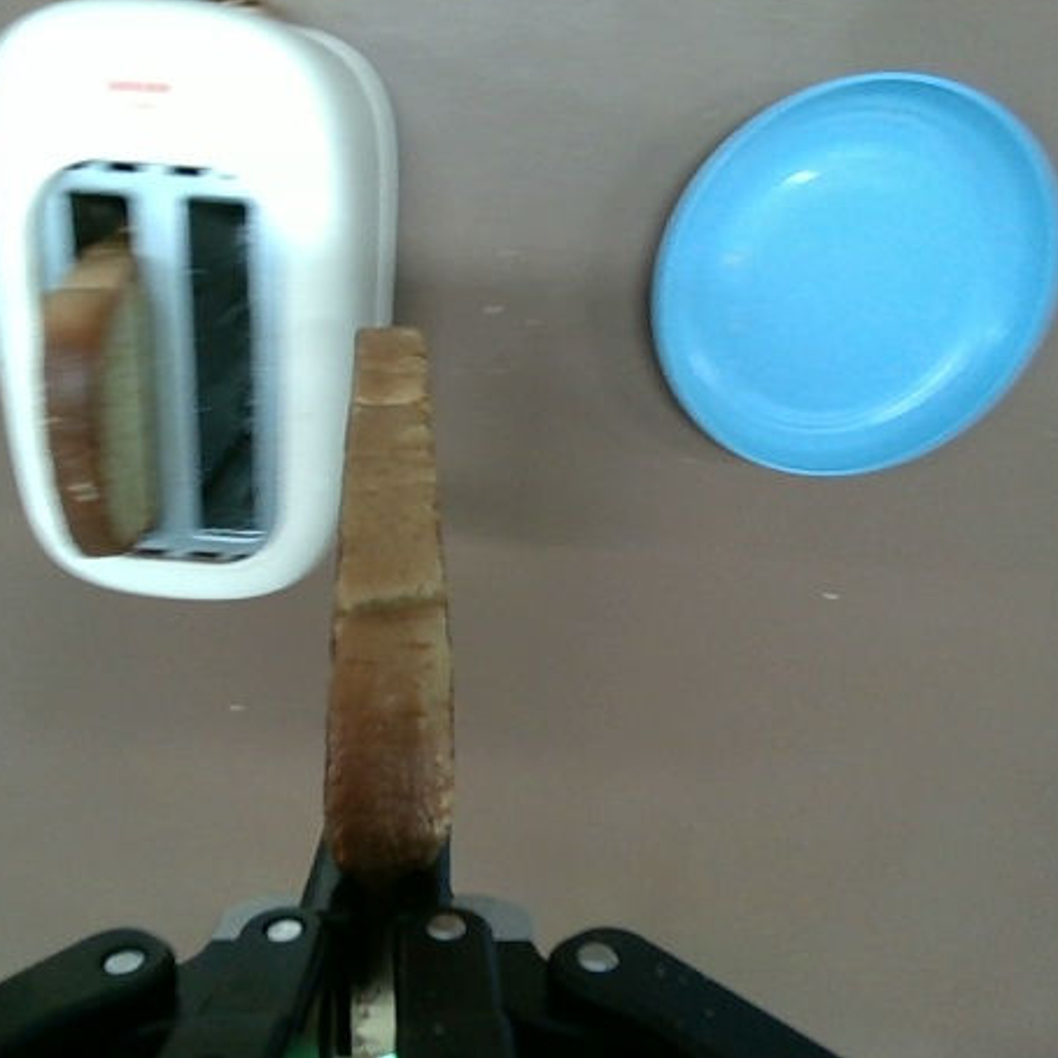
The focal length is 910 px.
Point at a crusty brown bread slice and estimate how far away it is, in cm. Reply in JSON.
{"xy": [385, 791], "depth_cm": 12.6}
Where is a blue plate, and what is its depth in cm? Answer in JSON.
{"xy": [858, 278], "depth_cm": 46.3}
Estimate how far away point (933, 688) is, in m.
0.57
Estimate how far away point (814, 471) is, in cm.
49.0
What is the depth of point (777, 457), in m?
0.49
